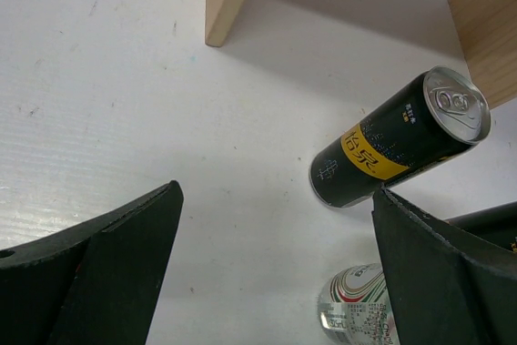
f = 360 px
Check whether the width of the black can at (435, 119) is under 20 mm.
nope

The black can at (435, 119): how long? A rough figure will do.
close to 149 mm

